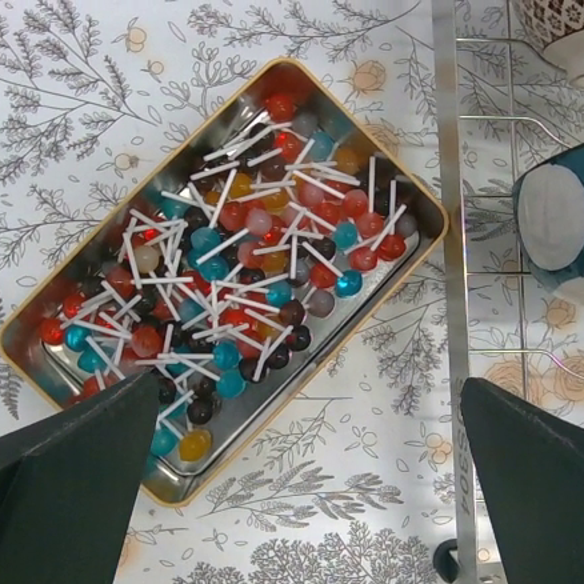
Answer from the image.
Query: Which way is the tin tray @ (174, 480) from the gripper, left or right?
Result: Left.
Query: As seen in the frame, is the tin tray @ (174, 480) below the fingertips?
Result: Yes.
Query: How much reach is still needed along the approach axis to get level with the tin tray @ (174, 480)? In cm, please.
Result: Approximately 2.9 centimeters.
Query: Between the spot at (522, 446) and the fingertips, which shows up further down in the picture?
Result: The spot at (522, 446).
